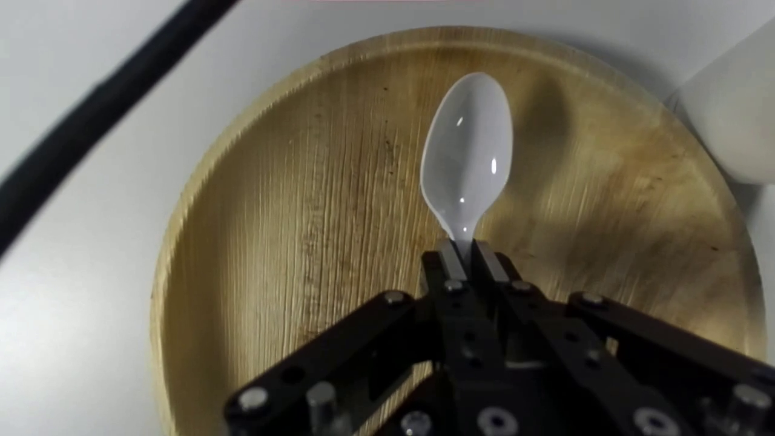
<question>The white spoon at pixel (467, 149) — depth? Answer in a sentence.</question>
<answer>The white spoon at pixel (467, 149) is at a depth of 6.6 in.</answer>
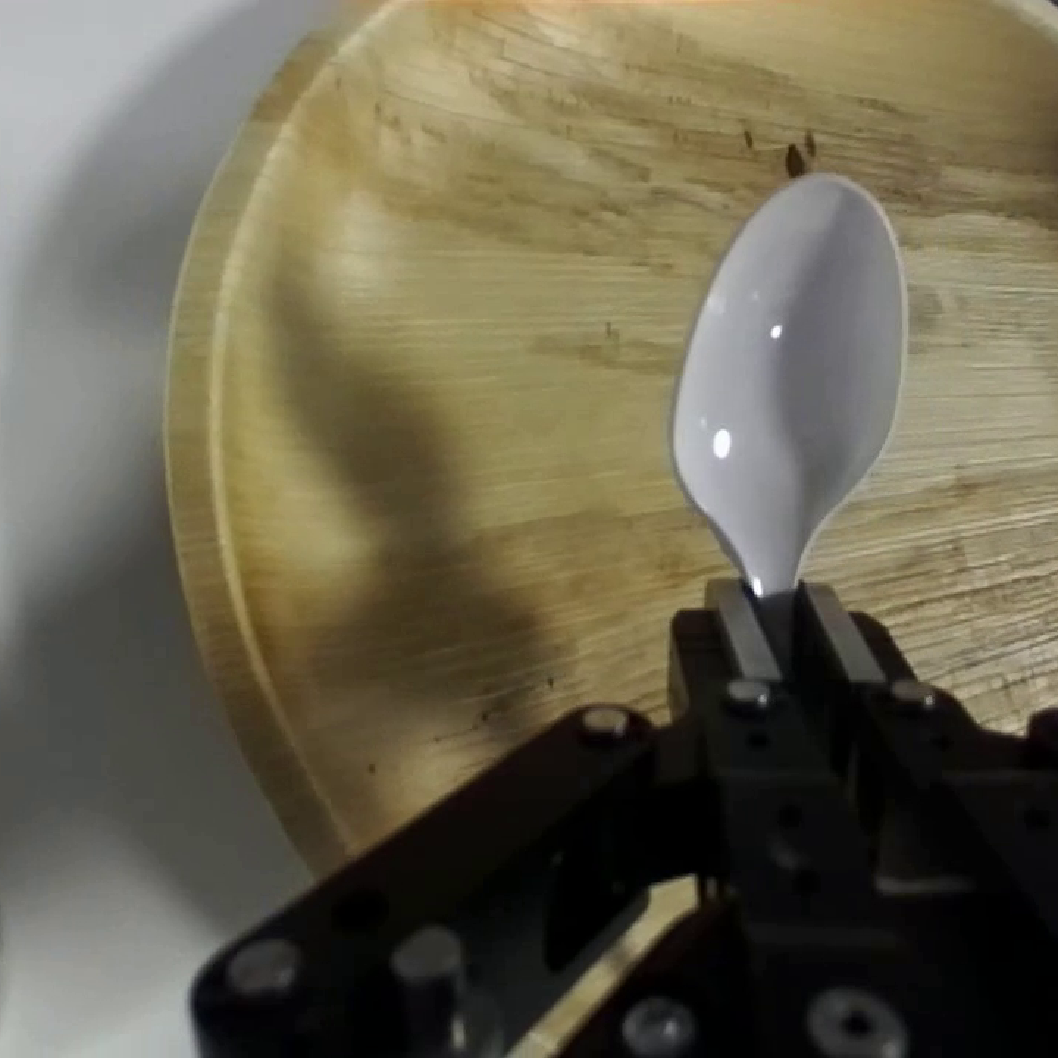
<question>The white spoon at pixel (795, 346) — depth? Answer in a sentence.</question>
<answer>The white spoon at pixel (795, 346) is at a depth of 6.6 in.</answer>
